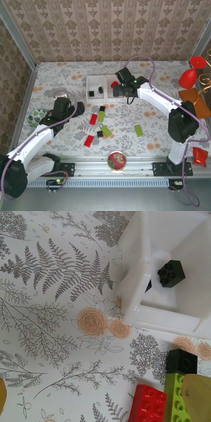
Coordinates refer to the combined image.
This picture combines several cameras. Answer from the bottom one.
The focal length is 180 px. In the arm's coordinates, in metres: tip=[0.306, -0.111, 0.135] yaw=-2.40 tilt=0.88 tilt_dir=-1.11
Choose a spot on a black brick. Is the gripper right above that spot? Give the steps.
Black brick: at (181, 361)
Going straight down, the gripper lands at: (60, 389)
Error right in the image ≈ 0.153 m
Error up in the image ≈ 0.031 m
Image right, in the arm's axes = (cos(yaw), sin(yaw)) = (cos(-2.40), sin(-2.40)) = (-0.737, -0.675)
Image up, in the arm's axes = (-sin(yaw), cos(yaw)) = (0.675, -0.737)
Move = error right × image right + error up × image up = 0.153 × (-0.737, -0.675) + 0.031 × (0.675, -0.737) = (-0.092, -0.126) m
Goal = tip + move = (0.306, -0.111) + (-0.092, -0.126) = (0.214, -0.237) m
Distance to move = √((-0.092)² + (-0.126)²) = 0.156 m
Lined up (within 0.02 m)? 0.156 ≥ 0.02, so no
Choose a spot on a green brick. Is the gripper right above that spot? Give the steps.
Green brick: at (173, 401)
Going straight down, the gripper lands at: (60, 389)
Error right in the image ≈ 0.135 m
Error up in the image ≈ -0.017 m
Image right, in the arm's axes = (cos(yaw), sin(yaw)) = (cos(-2.40), sin(-2.40)) = (-0.737, -0.675)
Image up, in the arm's axes = (-sin(yaw), cos(yaw)) = (0.675, -0.737)
Move = error right × image right + error up × image up = 0.135 × (-0.737, -0.675) + (-0.017) × (0.675, -0.737) = (-0.111, -0.079) m
Goal = tip + move = (0.306, -0.111) + (-0.111, -0.079) = (0.195, -0.190) m
Distance to move = √((-0.111)² + (-0.079)²) = 0.136 m
Lined up (within 0.02 m)? 0.136 ≥ 0.02, so no
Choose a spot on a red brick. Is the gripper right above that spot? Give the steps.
Red brick: at (147, 408)
Going straight down, the gripper lands at: (60, 389)
Error right in the image ≈ 0.097 m
Error up in the image ≈ -0.023 m
Image right, in the arm's axes = (cos(yaw), sin(yaw)) = (cos(-2.40), sin(-2.40)) = (-0.737, -0.675)
Image up, in the arm's axes = (-sin(yaw), cos(yaw)) = (0.675, -0.737)
Move = error right × image right + error up × image up = 0.097 × (-0.737, -0.675) + (-0.023) × (0.675, -0.737) = (-0.087, -0.049) m
Goal = tip + move = (0.306, -0.111) + (-0.087, -0.049) = (0.219, -0.160) m
Distance to move = √((-0.087)² + (-0.049)²) = 0.100 m
Lined up (within 0.02 m)? 0.100 ≥ 0.02, so no
